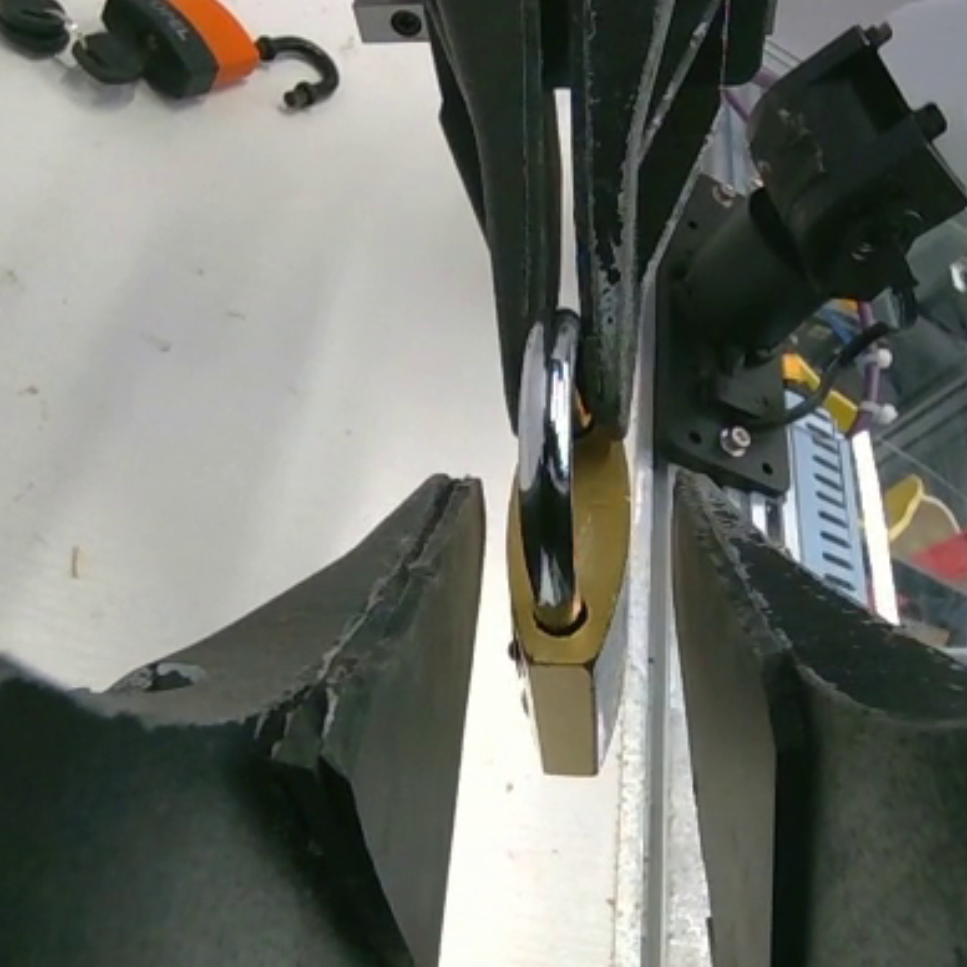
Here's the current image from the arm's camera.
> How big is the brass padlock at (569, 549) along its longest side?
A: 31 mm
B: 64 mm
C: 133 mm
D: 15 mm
B
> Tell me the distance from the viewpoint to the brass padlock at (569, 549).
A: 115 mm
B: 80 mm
A
